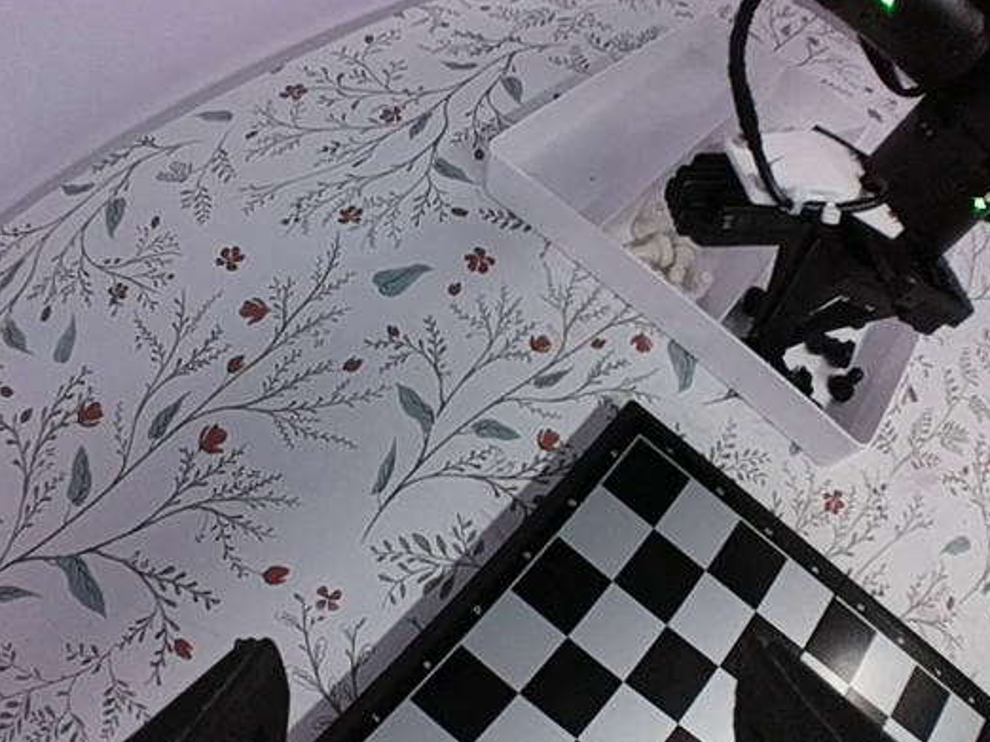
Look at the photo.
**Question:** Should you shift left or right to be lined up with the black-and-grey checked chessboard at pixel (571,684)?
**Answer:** right

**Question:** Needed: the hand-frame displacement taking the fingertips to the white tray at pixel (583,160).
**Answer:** right by 1.8 inches / up by 1.0 inches / forward by 13.9 inches

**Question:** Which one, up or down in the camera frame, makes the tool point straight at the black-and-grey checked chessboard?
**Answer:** down

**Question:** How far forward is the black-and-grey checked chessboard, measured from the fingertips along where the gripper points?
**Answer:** around 3.9 inches

